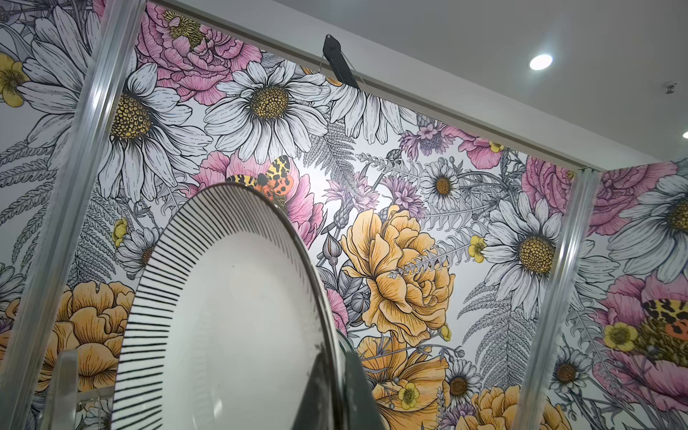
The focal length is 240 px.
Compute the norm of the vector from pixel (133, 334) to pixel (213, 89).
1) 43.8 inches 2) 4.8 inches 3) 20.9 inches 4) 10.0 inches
3
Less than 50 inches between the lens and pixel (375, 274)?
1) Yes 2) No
1
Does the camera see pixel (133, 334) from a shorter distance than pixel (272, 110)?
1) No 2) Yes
2
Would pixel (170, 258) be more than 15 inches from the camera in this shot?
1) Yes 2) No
2
